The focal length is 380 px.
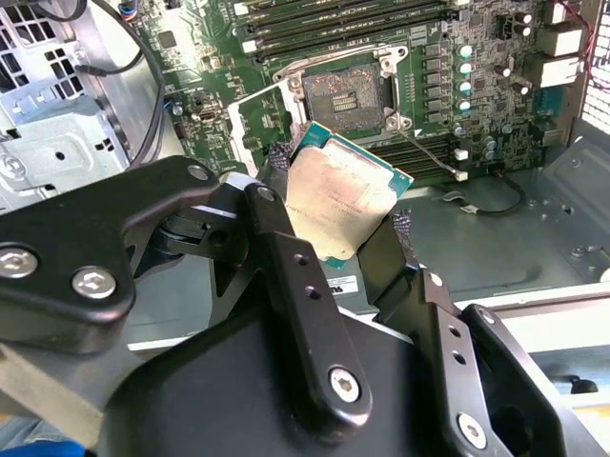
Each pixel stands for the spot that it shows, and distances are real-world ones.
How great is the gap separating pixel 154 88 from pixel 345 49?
159 millimetres

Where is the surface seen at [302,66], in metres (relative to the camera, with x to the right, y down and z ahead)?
(-0.001, -0.119, 0.280)

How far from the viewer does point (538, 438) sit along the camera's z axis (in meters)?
0.081

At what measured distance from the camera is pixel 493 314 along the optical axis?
115mm

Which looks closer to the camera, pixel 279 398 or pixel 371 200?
pixel 279 398

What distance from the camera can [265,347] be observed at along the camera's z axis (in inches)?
2.73

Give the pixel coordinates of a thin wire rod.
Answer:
[430,154]

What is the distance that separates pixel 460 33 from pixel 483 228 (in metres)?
0.144

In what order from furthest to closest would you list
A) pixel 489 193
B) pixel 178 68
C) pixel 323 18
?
pixel 489 193, pixel 178 68, pixel 323 18

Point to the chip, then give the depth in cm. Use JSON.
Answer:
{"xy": [344, 201], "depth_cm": 14.5}

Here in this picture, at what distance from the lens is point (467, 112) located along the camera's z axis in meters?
0.303

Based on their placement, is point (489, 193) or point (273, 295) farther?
point (489, 193)

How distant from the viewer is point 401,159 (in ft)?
1.070

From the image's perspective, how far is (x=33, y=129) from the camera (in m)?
0.235

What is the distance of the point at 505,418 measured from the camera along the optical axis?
9.1cm

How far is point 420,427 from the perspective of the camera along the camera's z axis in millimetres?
71

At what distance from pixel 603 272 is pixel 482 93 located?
0.158 m

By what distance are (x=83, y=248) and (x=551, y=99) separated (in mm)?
335

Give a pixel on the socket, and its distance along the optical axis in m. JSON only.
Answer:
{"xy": [344, 92], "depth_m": 0.294}

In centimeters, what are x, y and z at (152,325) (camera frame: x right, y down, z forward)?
(-10.8, 7.1, 27.0)
